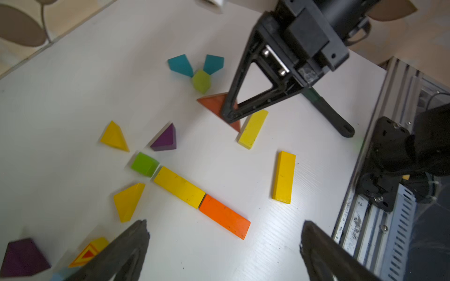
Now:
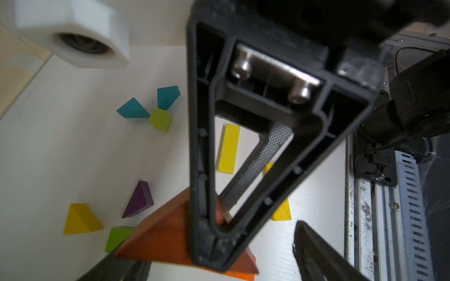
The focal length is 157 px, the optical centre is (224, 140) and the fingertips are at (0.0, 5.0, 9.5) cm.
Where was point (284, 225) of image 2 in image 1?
[281, 207]
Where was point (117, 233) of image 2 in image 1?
[143, 158]
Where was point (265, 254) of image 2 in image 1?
[257, 223]
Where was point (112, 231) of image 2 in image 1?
[139, 154]
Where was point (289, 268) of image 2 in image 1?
[275, 243]
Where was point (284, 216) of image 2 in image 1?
[285, 198]
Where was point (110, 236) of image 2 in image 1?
[136, 158]
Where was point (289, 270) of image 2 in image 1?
[275, 244]
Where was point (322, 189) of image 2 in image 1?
[324, 190]
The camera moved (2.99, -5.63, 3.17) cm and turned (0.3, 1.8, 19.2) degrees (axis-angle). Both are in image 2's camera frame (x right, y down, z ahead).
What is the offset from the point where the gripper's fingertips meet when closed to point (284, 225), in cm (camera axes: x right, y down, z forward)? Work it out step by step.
In image 1: (281, 207)
Lens distortion: small
Corrected for the turn = (281, 207) rotated by (-0.3, -1.8, -19.2) degrees = (294, 186)
Disparity in y = 186 - 225 = -39 px
Pixels from centre = 186 - 140 = 46 px
Depth = (focal length × move down - pixels from centre × move ahead) / disparity = (157 × (-5.63) - 46 × 3.17) / (-39) = (-883.91 - 145.82) / (-39) = -1029.73 / (-39) = 26.4 cm
Right of the camera ≈ 10.1 cm
Down from the camera ≈ 13.4 cm
Offset = (right, down, depth) - fingertips = (10.1, 13.4, 26.4) - (0.0, 5.0, 9.5) = (10.1, 8.4, 16.9) cm
If I closed now, would that point be between the fingertips? no
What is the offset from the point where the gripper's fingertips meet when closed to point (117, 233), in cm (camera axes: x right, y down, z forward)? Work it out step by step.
In image 1: (143, 158)
Lens distortion: small, but non-square pixels can throw off triangulation
Depth by eye ≈ 23.4 cm
Right of the camera ≈ -16.0 cm
Down from the camera ≈ 13.1 cm
Offset = (right, down, depth) - fingertips = (-16.0, 13.1, 23.4) - (0.0, 5.0, 9.5) = (-16.0, 8.1, 13.9) cm
If I closed now, would that point be between the fingertips? no
